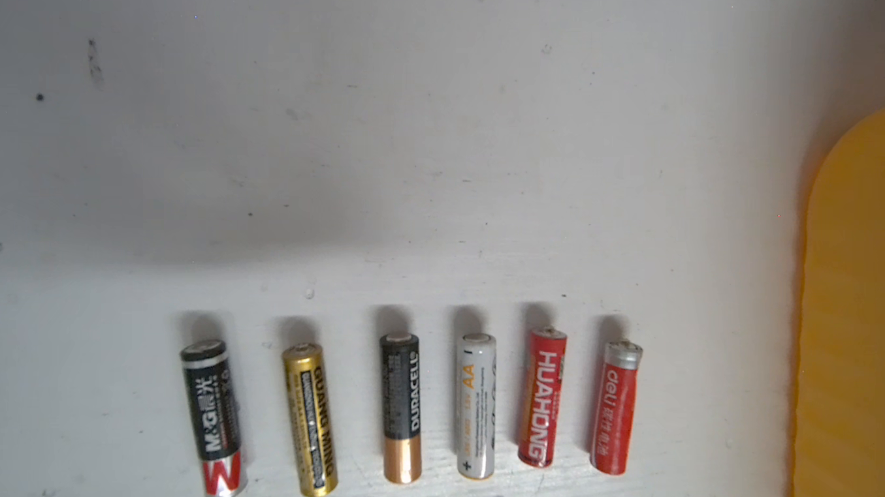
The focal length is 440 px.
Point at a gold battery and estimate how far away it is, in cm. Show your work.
Pixel: (302, 357)
Opposite edges: (301, 344), (320, 496)
Size in the image = sqrt((320 - 301)**2 + (496 - 344)**2) = 153 px
Actual size ~ 4.9 cm
Distance from the camera = focal length * actual size / size in the image = 440 * 4.9 / 153 = 14.1 cm
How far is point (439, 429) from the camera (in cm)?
16.6
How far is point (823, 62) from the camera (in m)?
0.175
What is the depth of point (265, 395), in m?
0.153
